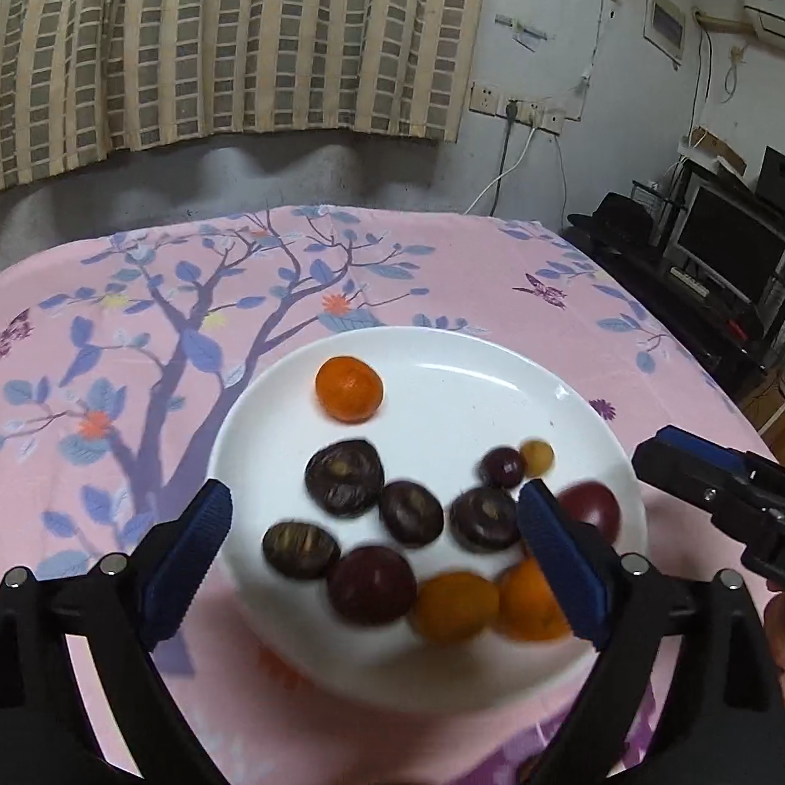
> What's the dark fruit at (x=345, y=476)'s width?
~4.1 centimetres
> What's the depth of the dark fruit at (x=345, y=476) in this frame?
~19.7 centimetres
